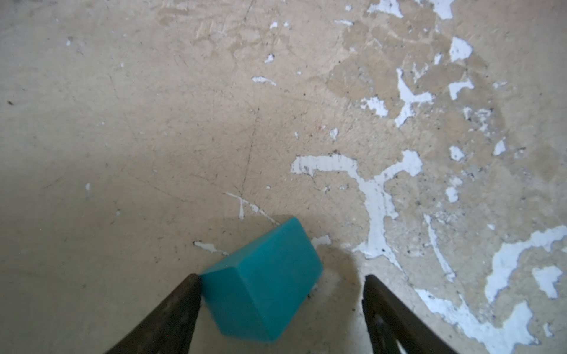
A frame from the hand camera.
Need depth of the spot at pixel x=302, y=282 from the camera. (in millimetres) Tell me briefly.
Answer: That's 86 mm.
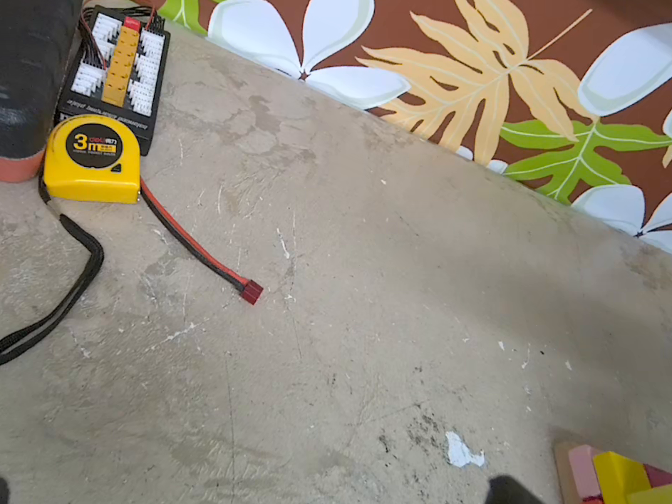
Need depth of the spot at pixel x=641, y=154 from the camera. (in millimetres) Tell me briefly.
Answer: That's 637 mm.
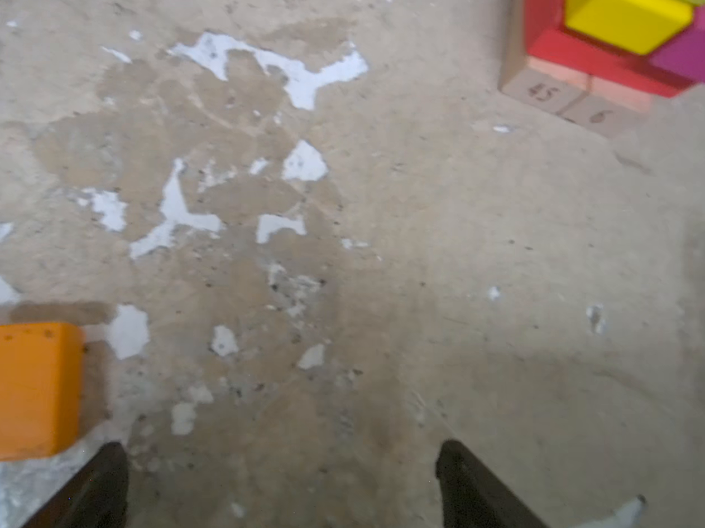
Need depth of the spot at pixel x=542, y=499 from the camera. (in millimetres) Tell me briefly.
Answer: That's 129 mm.
